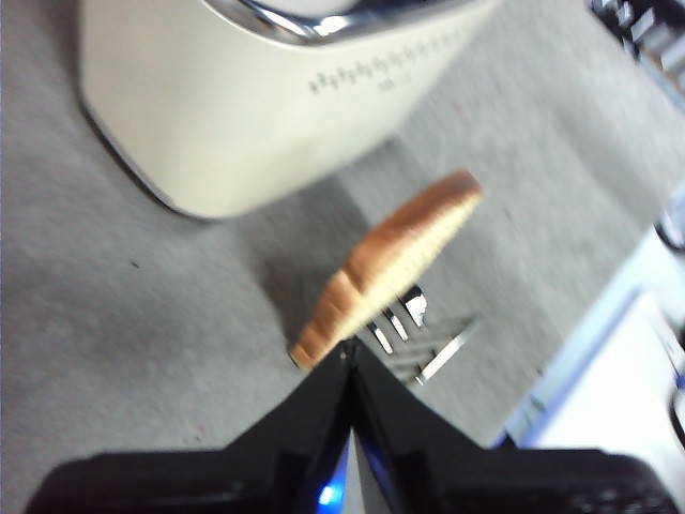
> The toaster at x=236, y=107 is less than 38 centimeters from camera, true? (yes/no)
Yes
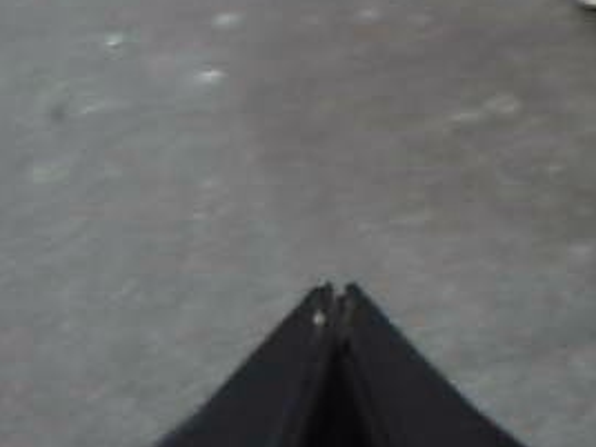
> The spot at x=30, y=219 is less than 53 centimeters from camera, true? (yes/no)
Yes
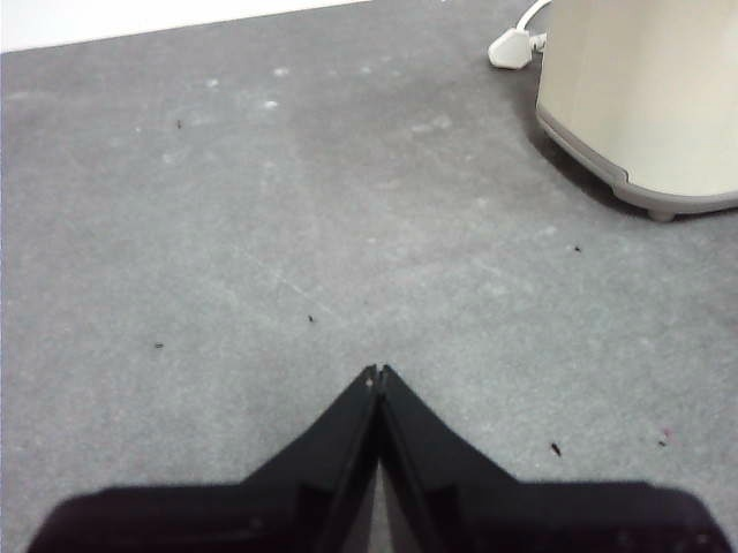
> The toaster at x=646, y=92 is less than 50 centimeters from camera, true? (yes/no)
Yes
